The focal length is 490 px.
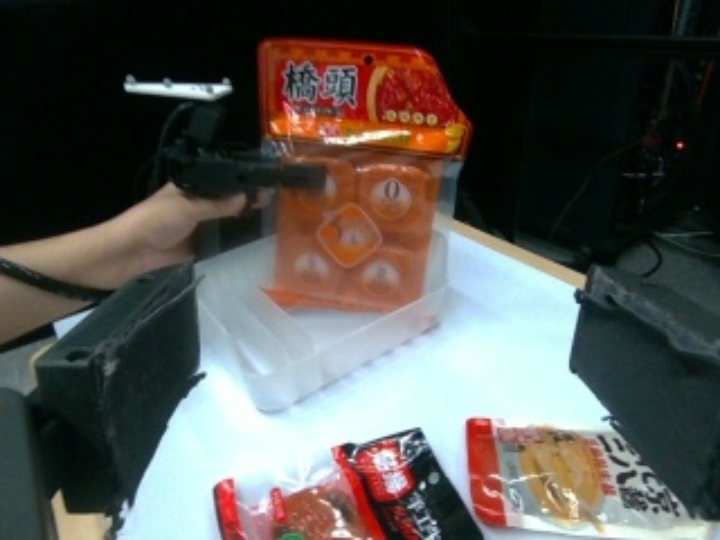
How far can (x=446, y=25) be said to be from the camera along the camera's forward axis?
1430 mm

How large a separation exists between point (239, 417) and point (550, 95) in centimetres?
141.3

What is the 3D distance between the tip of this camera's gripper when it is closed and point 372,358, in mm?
360

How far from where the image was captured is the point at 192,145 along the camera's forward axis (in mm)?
408

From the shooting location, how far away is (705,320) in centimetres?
7.5

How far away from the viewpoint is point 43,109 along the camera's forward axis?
99.0cm

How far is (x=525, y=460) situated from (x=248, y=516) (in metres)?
0.193

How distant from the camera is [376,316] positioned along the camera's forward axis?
521mm

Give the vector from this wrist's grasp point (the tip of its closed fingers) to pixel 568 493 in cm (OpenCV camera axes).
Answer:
(13.1, 13.9, 21.0)

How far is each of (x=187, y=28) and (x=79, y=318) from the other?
2.667 ft

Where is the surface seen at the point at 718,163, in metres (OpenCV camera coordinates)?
(1.292, -0.386, 1.816)

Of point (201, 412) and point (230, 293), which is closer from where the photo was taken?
point (201, 412)

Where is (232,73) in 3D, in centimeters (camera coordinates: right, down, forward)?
(-31.4, -48.5, 118.6)

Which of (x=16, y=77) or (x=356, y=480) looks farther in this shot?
(x=16, y=77)

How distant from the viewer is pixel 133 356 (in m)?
0.070

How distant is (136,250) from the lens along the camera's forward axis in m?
0.418

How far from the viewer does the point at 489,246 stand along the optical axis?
2.206 ft

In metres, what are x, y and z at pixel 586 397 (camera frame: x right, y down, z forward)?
(0.187, 0.106, 0.415)

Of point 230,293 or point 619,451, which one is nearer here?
point 619,451

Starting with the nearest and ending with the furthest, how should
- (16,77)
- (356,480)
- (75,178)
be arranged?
(356,480) → (16,77) → (75,178)

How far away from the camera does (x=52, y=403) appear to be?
0.062 m

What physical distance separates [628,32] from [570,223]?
57.3 centimetres

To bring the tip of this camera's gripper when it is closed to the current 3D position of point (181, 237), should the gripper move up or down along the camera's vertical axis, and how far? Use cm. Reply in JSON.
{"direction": "up", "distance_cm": 3.6}

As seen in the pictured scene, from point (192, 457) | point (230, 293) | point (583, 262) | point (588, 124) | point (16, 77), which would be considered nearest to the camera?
point (192, 457)

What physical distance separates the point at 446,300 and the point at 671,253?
5.428 feet

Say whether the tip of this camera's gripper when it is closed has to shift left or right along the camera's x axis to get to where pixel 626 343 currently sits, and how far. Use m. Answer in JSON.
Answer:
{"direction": "right", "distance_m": 0.042}

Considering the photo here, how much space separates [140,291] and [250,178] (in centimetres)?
34.6
